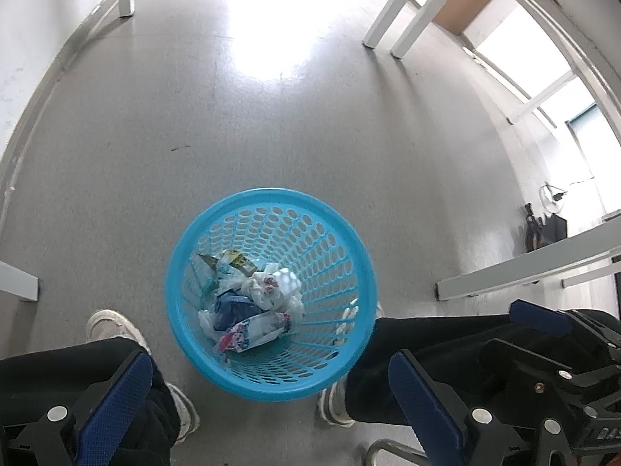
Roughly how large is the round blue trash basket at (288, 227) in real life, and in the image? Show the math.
Real span ≈ 26.9 cm
Edge pixels: (215, 204), (327, 385)
Span in pixels = √((327 − 215)² + (385 − 204)²) = 213 px
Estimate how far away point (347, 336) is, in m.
0.400
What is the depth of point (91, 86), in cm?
62.9
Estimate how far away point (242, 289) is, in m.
0.511
